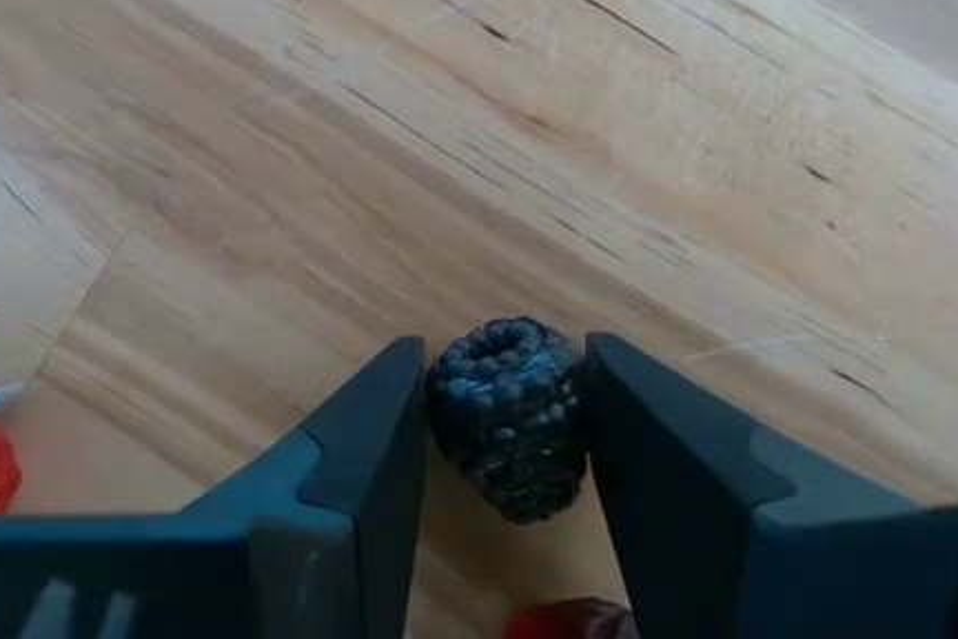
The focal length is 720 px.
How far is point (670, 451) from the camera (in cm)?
7.2
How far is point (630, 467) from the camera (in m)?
0.08
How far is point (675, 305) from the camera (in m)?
0.11
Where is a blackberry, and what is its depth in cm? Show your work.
Pixel: (502, 380)
Endpoints: (500, 321), (510, 520)
Span in the image = sqrt((510 - 500)**2 + (520 - 321)**2) = 199 px
Actual span ~ 2.6 cm
Depth = focal length * actual span / span in the image = 720 * 2.6 / 199 = 9.4 cm
